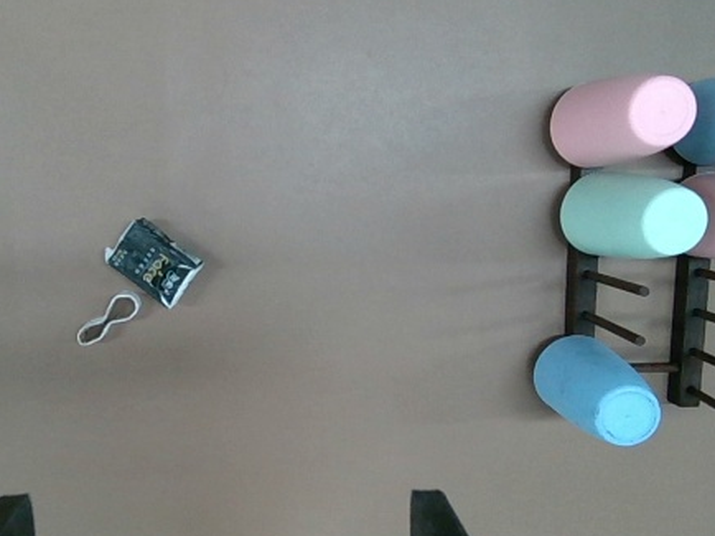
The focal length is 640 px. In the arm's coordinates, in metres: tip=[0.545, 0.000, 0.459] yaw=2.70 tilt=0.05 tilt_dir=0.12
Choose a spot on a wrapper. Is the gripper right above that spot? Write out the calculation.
Wrapper: at (154, 263)
Where the gripper would land: (269, 266)
Error right in the image ≈ -0.104 m
Error up in the image ≈ 0.008 m
Image right, in the arm's axes = (cos(yaw), sin(yaw)) = (cos(2.70), sin(2.70)) = (-0.904, 0.427)
Image up, in the arm's axes = (-sin(yaw), cos(yaw)) = (-0.427, -0.904)
Move = error right × image right + error up × image up = -0.104 × (-0.904, 0.427) + 0.008 × (-0.427, -0.904) = (0.091, -0.052) m
Goal = tip + move = (0.545, 0.000) + (0.091, -0.052) = (0.636, -0.052) m
Length of the move = √(0.091² + (-0.052)²) = 0.105 m
Lined up (within 0.02 m)? 0.105 ≥ 0.02, so no
